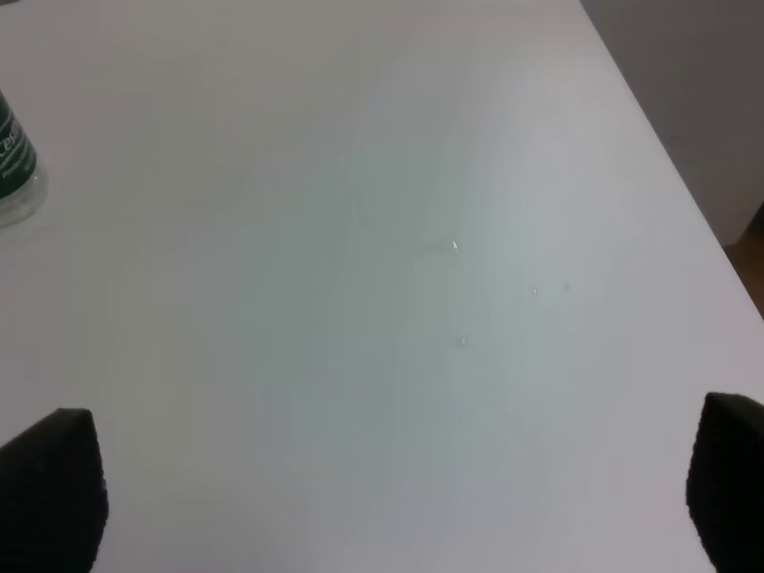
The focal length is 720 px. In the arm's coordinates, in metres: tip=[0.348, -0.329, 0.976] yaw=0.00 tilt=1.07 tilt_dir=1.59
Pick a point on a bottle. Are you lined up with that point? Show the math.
Bottle: pixel (22, 173)
Where the gripper would land if lowered vertically: below the image
Error right in the image ≈ -0.230 m
Error up in the image ≈ 0.289 m
Image right, in the arm's axes = (cos(yaw), sin(yaw)) = (cos(0.00), sin(0.00)) = (1.000, 0.000)
Image up, in the arm's axes = (-sin(yaw), cos(yaw)) = (0.000, 1.000)
Move = error right × image right + error up × image up = -0.230 × (1.000, 0.000) + 0.289 × (0.000, 1.000) = (-0.230, 0.289) m
New position = tip + move = (0.348, -0.329) + (-0.230, 0.289) = (0.118, -0.040) m
Distance to move = √((-0.230)² + 0.289²) = 0.369 m
Lined up (within 0.02 m)? 0.369 ≥ 0.02, so no
